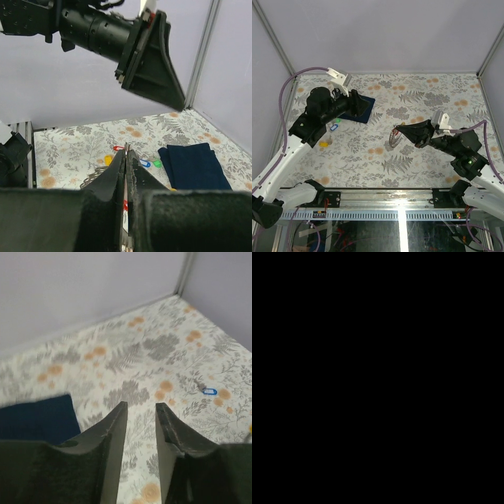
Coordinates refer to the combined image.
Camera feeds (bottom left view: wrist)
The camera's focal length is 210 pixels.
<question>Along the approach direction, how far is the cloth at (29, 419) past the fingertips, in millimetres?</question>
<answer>Approx. 147 millimetres</answer>
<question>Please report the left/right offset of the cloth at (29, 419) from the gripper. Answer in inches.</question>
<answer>Left 10.2 inches</answer>
